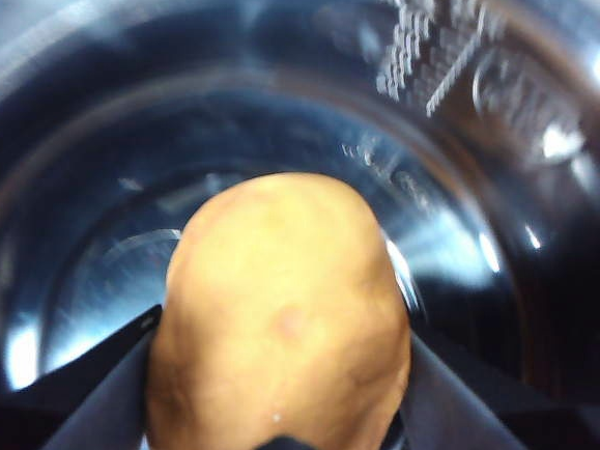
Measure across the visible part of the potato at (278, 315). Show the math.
Physical span ≈ 5.5 cm
Edge pixels: (278, 174), (278, 434)
Span in pixels = 434 - 174 = 260 px
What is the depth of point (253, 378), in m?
0.083
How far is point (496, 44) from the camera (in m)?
0.101
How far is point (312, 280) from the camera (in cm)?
9.0
